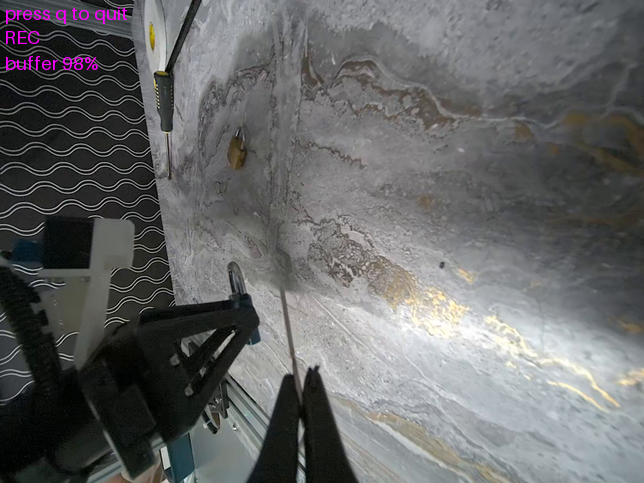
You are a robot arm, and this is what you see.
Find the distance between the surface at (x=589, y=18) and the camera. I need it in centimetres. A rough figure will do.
Around 9 cm.
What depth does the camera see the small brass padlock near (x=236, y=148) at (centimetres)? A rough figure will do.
Around 27 cm.
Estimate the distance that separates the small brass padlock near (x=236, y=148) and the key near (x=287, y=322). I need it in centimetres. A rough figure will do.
Around 18 cm.
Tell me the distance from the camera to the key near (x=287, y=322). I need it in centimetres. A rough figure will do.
Around 27 cm.
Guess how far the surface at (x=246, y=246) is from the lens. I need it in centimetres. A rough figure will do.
Around 32 cm.
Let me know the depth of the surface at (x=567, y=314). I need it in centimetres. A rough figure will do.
Around 11 cm.
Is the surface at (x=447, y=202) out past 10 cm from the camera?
Yes.
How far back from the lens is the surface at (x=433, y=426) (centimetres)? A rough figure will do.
Around 17 cm.
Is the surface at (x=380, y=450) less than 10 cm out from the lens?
No.
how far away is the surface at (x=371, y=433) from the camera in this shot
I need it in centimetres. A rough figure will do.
Around 21 cm.
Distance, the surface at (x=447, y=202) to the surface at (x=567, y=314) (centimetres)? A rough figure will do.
Around 6 cm.
